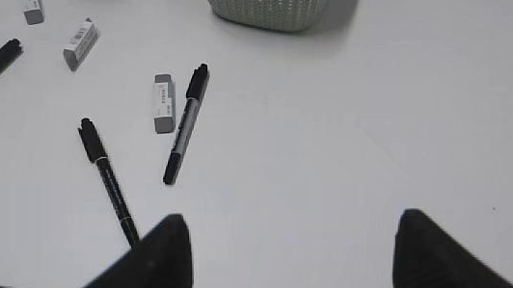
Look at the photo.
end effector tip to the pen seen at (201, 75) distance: 36.2 cm
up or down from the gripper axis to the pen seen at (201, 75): down
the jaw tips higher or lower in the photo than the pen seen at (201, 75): lower
